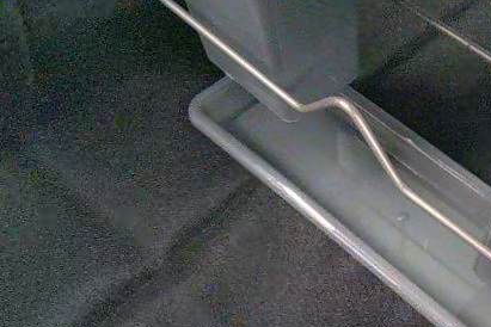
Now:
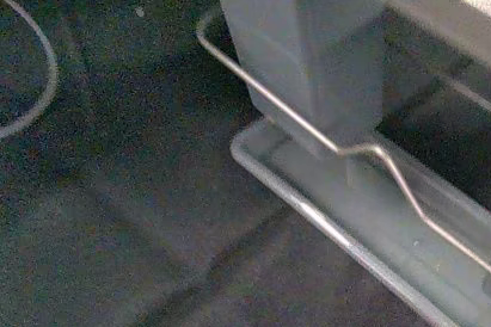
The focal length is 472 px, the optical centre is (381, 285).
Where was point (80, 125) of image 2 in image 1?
[19, 88]
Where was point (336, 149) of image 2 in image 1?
[297, 105]
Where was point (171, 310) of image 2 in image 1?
[123, 299]
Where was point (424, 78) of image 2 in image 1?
[409, 31]
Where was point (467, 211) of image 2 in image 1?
[458, 181]
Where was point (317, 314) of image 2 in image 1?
[288, 300]
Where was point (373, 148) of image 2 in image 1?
[338, 101]
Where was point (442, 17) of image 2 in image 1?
out of view
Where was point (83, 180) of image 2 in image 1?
[22, 152]
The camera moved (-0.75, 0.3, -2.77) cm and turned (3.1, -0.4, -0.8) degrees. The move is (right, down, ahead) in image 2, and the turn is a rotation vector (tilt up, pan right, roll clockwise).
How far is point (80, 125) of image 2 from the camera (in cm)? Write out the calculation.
In image 1: (19, 88)
Lens distortion: small
With the camera's turn undone = (19, 88) rotated by (-3.1, 0.4, 0.8) degrees = (34, 113)
Disparity in x = 34 - 80 = -46 px
Pixels from centre = 34 - 381 = -347 px
Depth = (focal length × move right - pixels from centre × move ahead) / disparity = (472 × (-0.75) - (-347) × (-2.77)) / (-46) = (-354 - 961.19) / (-46) = -1315.19 / (-46) = 28.6 cm
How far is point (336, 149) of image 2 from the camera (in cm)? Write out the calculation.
In image 1: (297, 105)
Lens distortion: small
With the camera's turn undone = (297, 105) rotated by (-3.1, 0.4, 0.8) degrees = (304, 133)
Disparity in x = 304 - 336 = -32 px
Pixels from centre = 304 - 381 = -77 px
Depth = (focal length × move right - pixels from centre × move ahead) / disparity = (472 × (-0.75) - (-77) × (-2.77)) / (-32) = (-354 - 213.29) / (-32) = -567.29 / (-32) = 17.7 cm
